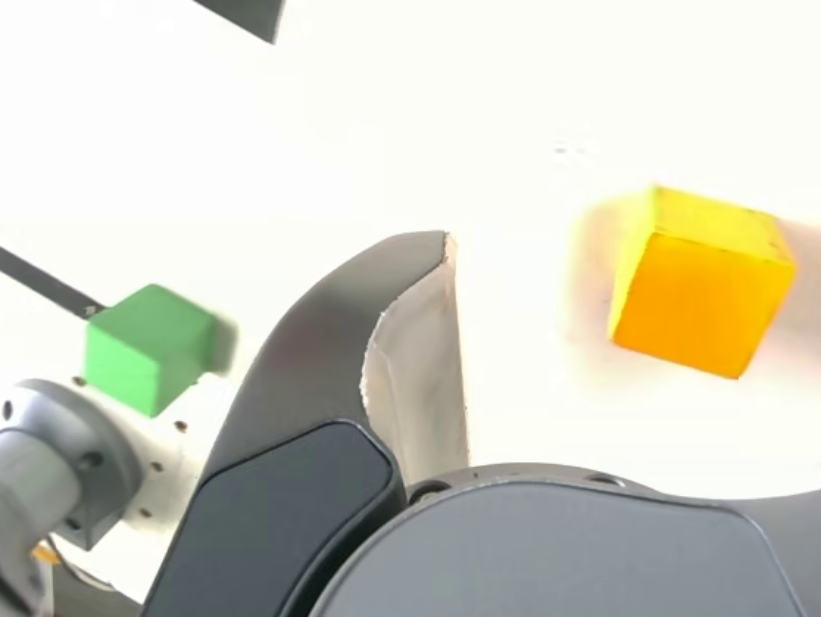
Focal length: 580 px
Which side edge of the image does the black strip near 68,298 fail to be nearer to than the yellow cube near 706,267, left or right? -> right
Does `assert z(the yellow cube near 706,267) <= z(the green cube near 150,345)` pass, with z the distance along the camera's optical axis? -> yes
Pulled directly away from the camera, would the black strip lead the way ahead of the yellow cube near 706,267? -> yes
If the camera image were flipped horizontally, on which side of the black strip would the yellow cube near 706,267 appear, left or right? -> left
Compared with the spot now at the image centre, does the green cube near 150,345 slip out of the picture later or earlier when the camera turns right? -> earlier
